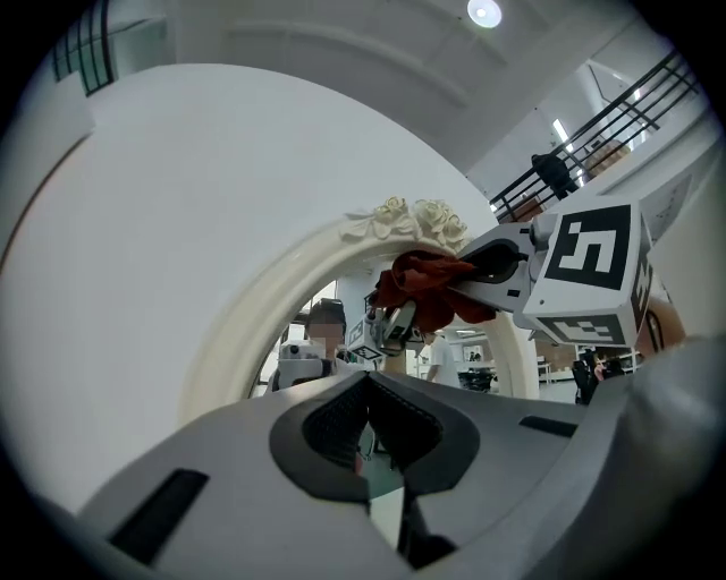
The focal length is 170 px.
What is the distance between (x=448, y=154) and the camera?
295.7 centimetres

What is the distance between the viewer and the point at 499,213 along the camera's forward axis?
229.4cm

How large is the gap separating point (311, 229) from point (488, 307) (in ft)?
0.695

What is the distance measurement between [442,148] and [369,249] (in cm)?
432.6

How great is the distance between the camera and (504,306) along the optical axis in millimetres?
128

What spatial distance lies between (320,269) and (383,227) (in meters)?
0.094

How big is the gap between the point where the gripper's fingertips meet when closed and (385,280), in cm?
13.1

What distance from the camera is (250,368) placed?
10.7cm

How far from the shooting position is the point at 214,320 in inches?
4.25

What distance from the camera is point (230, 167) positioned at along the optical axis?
0.156 metres

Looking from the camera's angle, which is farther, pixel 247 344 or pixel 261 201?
pixel 261 201

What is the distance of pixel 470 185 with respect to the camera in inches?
23.51

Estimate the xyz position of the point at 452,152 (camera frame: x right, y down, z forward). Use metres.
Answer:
(1.870, -2.901, 2.877)

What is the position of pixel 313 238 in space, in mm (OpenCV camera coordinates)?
(-51, -48, 162)

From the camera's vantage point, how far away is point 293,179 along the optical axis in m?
0.186

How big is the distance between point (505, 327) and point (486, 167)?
4469 millimetres

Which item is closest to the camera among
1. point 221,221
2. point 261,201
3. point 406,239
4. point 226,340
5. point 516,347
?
point 226,340

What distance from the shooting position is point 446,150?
2.889m

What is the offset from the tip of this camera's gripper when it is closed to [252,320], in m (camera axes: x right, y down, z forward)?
(-0.095, -0.028, 0.008)

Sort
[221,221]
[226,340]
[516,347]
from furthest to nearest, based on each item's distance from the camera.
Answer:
[516,347]
[221,221]
[226,340]

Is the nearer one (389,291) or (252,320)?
(252,320)

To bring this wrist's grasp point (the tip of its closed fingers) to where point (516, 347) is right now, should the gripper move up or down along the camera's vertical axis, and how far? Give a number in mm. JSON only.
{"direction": "down", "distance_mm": 63}

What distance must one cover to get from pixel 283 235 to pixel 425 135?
13.943 ft

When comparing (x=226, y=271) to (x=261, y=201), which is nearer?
(x=226, y=271)

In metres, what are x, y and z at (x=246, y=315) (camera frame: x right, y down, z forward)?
(-0.092, 0.022, 0.117)

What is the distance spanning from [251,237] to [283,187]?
79 mm

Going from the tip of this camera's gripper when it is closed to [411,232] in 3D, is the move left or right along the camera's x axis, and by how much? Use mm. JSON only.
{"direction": "right", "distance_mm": 53}
